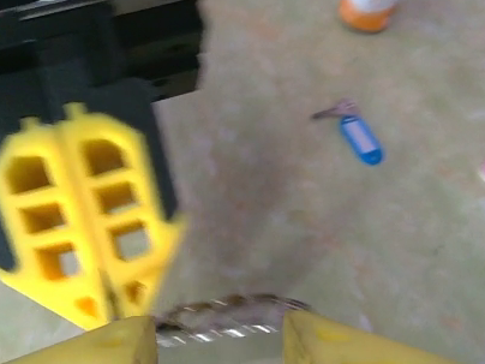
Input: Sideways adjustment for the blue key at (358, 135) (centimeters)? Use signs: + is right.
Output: +11.9
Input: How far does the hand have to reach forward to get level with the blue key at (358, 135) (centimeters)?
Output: 28.5
